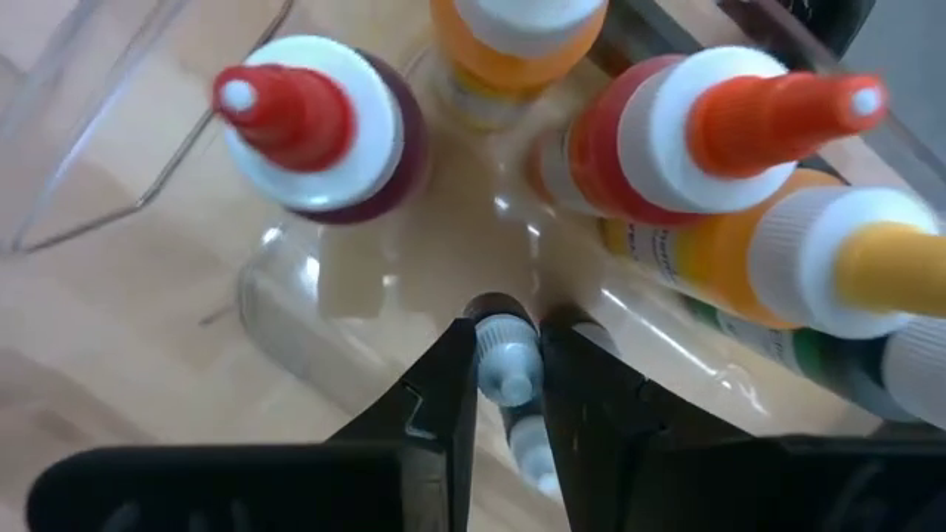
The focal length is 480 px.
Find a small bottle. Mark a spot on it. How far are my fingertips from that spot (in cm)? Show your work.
Where the fingertips would meet: at (516, 346), depth ≈ 10.9 cm
Small bottle: at (317, 105), depth ≈ 6.1 cm
Ahead = object depth − fingertip depth = 6.1 − 10.9 = -4.8 cm
Right of the fingertips ≈ -3.0 cm
Down from the fingertips ≈ -3.9 cm
Total distance = √(ahead² + right² + down²) = √((-4.8)² + (-3.0)² + (-3.9)²) = 6.9 cm
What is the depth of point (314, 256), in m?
0.177
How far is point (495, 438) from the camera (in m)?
0.191
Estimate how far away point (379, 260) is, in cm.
17.9
